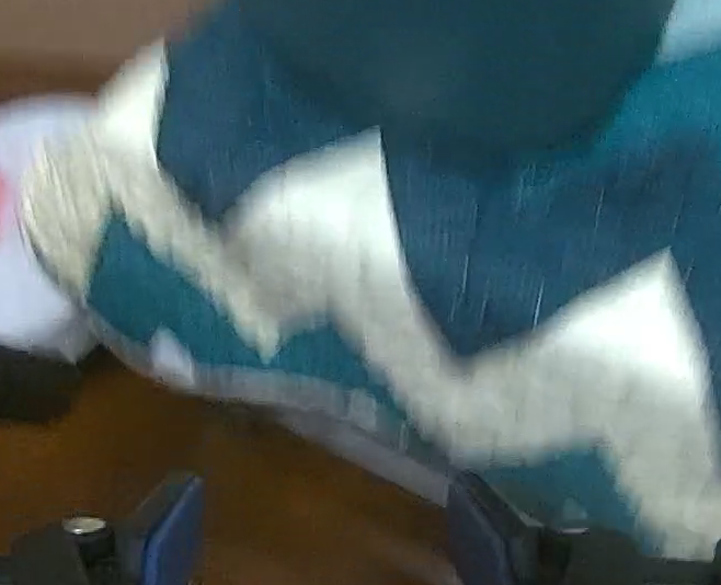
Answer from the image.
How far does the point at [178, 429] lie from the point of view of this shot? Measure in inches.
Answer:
29.2 in.
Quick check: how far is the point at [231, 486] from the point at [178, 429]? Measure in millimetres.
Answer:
80 mm.
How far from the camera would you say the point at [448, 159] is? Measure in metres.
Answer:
0.374 m.
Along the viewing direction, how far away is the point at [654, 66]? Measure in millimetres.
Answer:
413 mm.
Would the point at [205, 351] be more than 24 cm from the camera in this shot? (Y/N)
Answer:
Y.
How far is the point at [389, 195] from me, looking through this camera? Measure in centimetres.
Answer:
36.6 cm.
